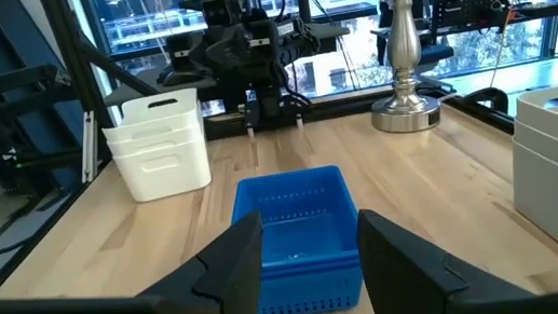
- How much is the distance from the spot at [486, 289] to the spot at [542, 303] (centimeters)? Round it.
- The estimated distance from the spot at [542, 303] to the spot at [486, 289] is 2 cm.
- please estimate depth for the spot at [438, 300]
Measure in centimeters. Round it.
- From the lens, the spot at [438, 300] is about 6 cm away.
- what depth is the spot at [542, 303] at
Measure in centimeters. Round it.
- Looking through the camera, the spot at [542, 303] is about 4 cm away.
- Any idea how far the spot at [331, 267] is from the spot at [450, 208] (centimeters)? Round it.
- distance from the spot at [331, 267] to the spot at [450, 208] is roughly 22 cm
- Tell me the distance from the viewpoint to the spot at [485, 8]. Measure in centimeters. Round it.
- The image puts the spot at [485, 8] at a depth of 242 cm.
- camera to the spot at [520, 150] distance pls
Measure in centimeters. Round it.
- In this image, the depth of the spot at [520, 150] is roughly 35 cm.
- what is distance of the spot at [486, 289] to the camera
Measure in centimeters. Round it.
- The camera sees the spot at [486, 289] at a depth of 6 cm.
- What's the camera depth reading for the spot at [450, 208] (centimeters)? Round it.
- The camera sees the spot at [450, 208] at a depth of 41 cm.
